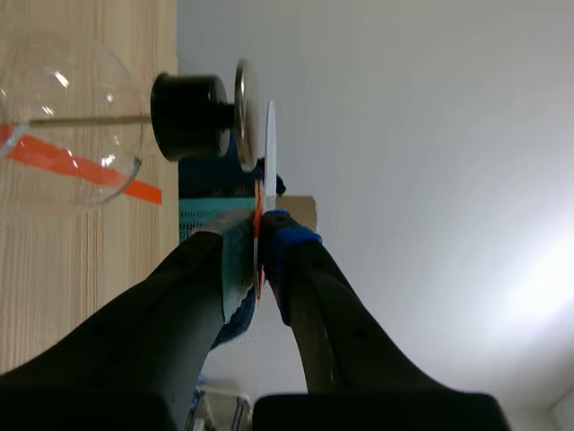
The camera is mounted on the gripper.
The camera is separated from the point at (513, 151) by 108.8 centimetres.
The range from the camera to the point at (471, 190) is 117.3 centimetres.
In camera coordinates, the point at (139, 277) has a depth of 36.9 centimetres.
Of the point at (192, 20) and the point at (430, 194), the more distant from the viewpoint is the point at (430, 194).
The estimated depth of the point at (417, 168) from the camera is 112.7 centimetres.
